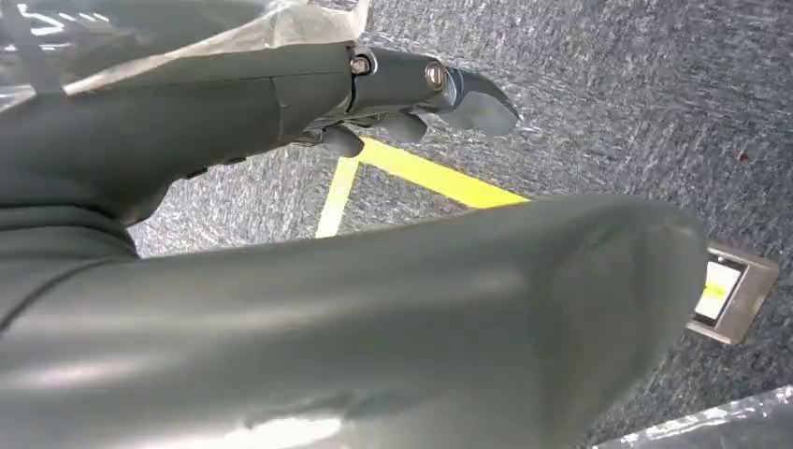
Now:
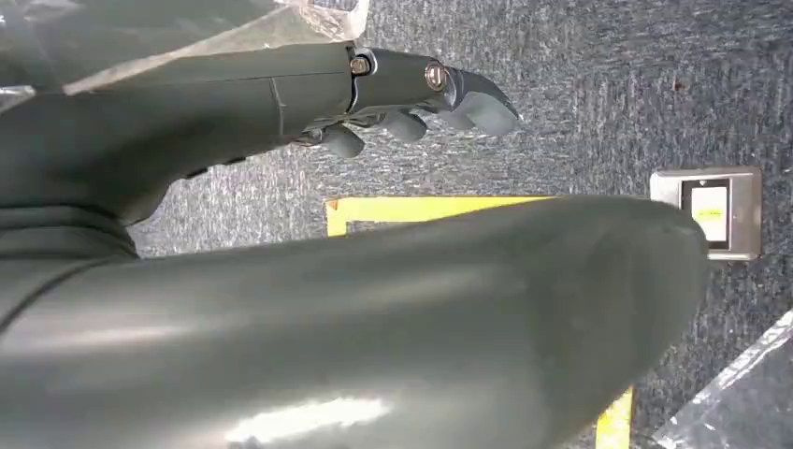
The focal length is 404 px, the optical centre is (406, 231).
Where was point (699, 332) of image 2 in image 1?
[652, 387]
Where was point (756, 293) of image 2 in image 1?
[719, 373]
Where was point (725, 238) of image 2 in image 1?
[715, 317]
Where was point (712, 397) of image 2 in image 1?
[637, 442]
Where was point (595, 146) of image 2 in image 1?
[634, 184]
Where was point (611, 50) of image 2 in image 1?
[695, 92]
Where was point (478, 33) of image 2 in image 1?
[566, 16]
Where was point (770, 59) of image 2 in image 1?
out of view
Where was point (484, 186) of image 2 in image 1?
[510, 181]
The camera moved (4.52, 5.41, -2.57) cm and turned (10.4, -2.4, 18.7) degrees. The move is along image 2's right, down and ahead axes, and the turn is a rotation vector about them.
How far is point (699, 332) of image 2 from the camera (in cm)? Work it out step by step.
Same point in image 1: (652, 387)
Lens distortion: small
Corrected for the turn = (652, 387) rotated by (-10.4, 2.4, -18.7) degrees = (749, 380)
Shift in x = 749 - 699 = 50 px
Pixels from centre = 749 - 406 = 343 px
Depth = (focal length × move right - pixels from centre × move ahead) / shift = (404 × 4.52 - 343 × (-2.57)) / 50 = (1826.08 - (-881.51)) / 50 = 2707.59 / 50 = 54.2 cm
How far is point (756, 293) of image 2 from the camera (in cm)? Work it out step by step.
Same point in image 1: (719, 373)
Lens distortion: small
Corrected for the turn = (719, 373) rotated by (-10.4, 2.4, -18.7) degrees = (812, 341)
Shift in x = 812 - 756 = 56 px
Pixels from centre = 812 - 406 = 406 px
Depth = (focal length × move right - pixels from centre × move ahead) / shift = (404 × 4.52 - 406 × (-2.57)) / 56 = (1826.08 - (-1043.42)) / 56 = 2869.5 / 56 = 51.2 cm
